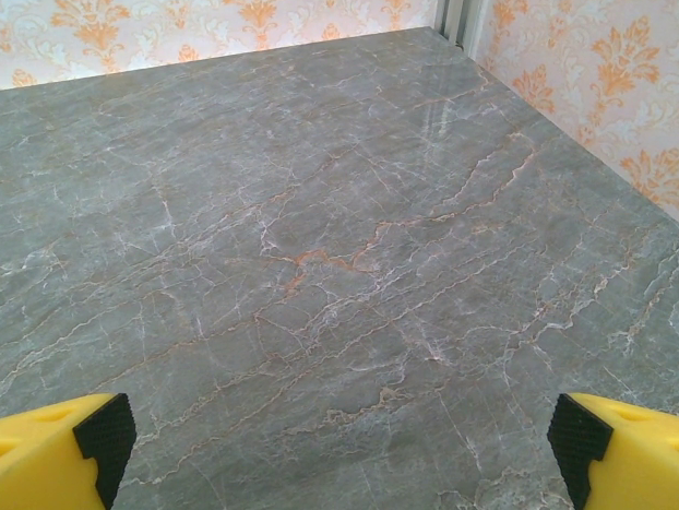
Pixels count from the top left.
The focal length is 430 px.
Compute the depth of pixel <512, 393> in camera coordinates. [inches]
Somewhere near 6.8 in.

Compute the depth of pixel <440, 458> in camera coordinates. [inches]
Somewhere near 6.2 in.

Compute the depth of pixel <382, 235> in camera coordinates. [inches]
Somewhere near 9.2 in.

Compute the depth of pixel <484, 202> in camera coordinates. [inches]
Somewhere near 9.9 in.

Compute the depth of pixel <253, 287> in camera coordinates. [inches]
Somewhere near 8.2 in.

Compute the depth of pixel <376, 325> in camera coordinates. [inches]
Somewhere near 7.7 in.

